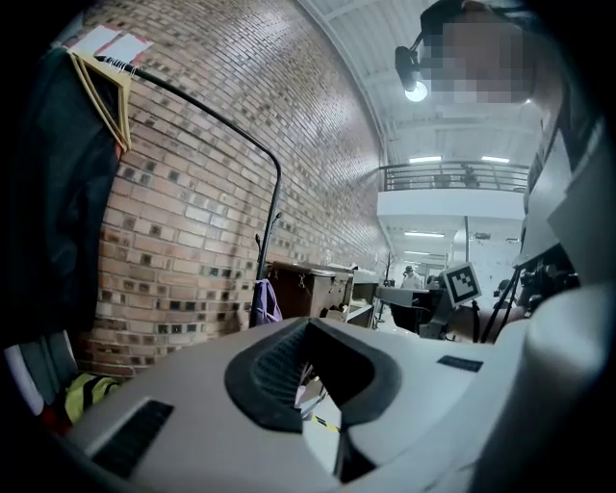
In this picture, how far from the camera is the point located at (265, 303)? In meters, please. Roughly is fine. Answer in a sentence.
Looking through the camera, the point located at (265, 303) is about 0.6 metres away.
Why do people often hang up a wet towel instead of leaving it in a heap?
Hanging it lets air reach more of the fabric, so it dries faster.
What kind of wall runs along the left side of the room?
A brick wall
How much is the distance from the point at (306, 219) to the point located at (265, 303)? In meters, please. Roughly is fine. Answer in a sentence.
The distance separating the point at (306, 219) and the point located at (265, 303) is roughly 0.8 metres.
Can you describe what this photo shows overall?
A fisheye view shows an indoor space with a tall brick wall, dark clothing hanging from a rack on the left, and a pale surface with a black-rimmed opening in the foreground. Farther back there are furniture, ceiling lights and a railed upper level. A person whose face is blurred out leans in at the upper right.
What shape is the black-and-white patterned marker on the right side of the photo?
The marker is square and tilted to one side.
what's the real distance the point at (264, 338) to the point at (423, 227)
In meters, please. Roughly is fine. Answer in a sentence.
Going straight from the point at (264, 338) to the point at (423, 227) covers 5.3 metres.
